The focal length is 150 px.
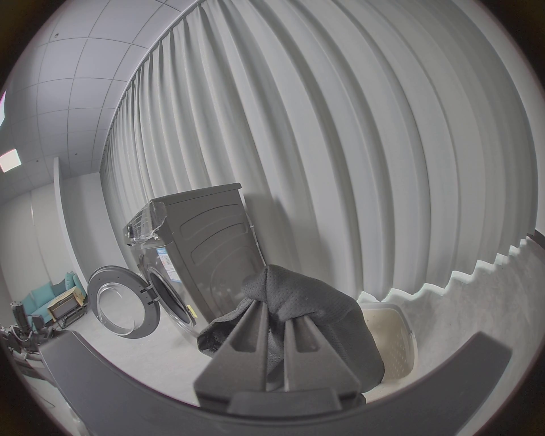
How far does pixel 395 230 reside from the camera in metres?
0.590

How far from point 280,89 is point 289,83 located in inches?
2.47

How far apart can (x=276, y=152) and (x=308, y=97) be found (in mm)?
299

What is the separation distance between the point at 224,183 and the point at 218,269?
58.8cm

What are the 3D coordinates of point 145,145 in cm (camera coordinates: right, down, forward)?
(-127.2, -71.8, 108.7)

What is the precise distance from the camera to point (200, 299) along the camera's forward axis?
1.282 ft

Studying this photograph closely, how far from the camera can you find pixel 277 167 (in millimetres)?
704

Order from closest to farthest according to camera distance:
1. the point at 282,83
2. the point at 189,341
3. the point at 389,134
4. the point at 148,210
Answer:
the point at 148,210, the point at 389,134, the point at 282,83, the point at 189,341

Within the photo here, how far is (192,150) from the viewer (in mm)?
924

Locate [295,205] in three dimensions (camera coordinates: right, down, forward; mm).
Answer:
(115, -61, 755)

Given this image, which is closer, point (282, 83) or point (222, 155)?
point (282, 83)

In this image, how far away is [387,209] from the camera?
574 mm

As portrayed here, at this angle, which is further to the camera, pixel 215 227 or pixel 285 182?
pixel 285 182

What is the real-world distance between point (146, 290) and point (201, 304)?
20.03 inches

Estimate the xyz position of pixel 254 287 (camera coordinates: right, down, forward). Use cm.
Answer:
(-1.1, 4.0, 7.9)

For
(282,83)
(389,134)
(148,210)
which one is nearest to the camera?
(148,210)

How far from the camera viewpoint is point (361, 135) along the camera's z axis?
52.2cm

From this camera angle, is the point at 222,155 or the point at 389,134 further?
the point at 222,155

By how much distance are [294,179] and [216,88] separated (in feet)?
2.457

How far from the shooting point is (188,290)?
0.369 m

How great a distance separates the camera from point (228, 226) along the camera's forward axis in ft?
1.873

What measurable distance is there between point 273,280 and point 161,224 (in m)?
0.399

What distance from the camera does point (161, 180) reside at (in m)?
1.112
